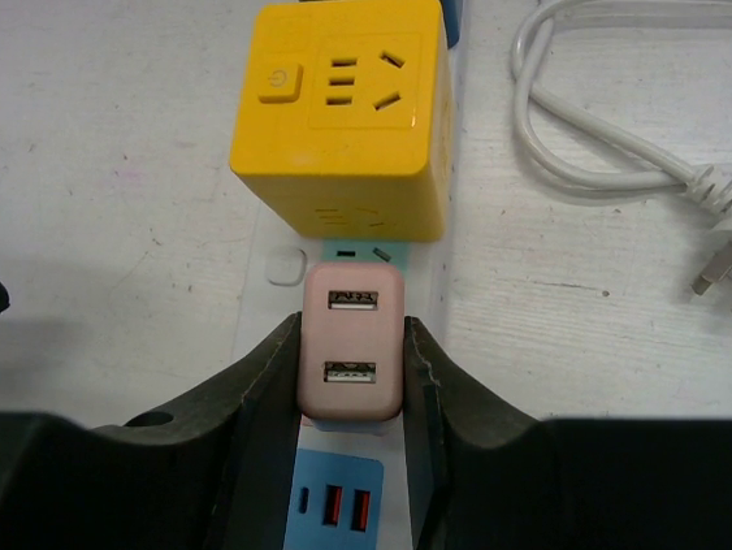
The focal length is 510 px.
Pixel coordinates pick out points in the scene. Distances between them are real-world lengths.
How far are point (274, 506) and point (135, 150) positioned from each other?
0.229 meters

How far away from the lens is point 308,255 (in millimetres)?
199

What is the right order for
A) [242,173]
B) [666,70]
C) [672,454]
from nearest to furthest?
[672,454] < [242,173] < [666,70]

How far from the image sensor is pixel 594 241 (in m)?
0.202

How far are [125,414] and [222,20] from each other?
21.4 cm

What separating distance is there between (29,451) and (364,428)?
102 mm

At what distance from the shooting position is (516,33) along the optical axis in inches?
8.92

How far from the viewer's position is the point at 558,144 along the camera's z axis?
21.6 cm

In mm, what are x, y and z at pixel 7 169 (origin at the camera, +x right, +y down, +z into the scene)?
(-209, -61, 297)

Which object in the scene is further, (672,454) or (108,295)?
(108,295)

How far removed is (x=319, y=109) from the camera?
14.5 centimetres

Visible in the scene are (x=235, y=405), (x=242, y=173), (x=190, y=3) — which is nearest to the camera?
(x=235, y=405)

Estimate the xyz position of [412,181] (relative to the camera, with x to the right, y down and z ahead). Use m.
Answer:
(0.013, -0.026, 0.140)

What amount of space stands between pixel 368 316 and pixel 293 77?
0.074 m

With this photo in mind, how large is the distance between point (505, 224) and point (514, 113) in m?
0.049

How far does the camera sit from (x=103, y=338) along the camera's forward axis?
0.825 ft

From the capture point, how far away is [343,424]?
4.93 inches

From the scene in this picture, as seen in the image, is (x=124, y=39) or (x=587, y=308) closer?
(x=587, y=308)

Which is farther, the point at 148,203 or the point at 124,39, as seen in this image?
the point at 124,39

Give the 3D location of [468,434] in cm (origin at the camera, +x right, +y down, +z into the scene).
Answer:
(1.4, 2.1, 6.7)

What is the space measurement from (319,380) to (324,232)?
77 mm

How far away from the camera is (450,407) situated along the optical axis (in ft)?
0.273

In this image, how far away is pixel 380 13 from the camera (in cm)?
14.8
